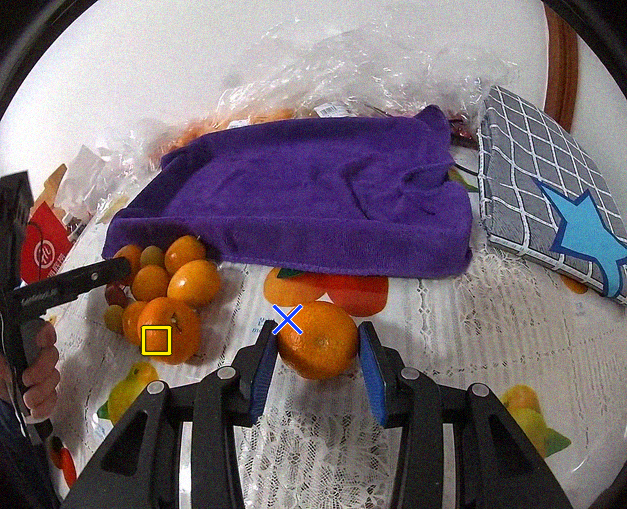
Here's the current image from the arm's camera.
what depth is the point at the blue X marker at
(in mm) Measured from the camera, the point at the blue X marker is 113 millimetres away.
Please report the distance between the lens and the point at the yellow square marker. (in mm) The distance between the camera and the point at the yellow square marker comes out to 108 millimetres.
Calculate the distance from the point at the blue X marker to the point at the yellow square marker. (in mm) The distance of the point at the blue X marker from the point at the yellow square marker is about 78 millimetres.
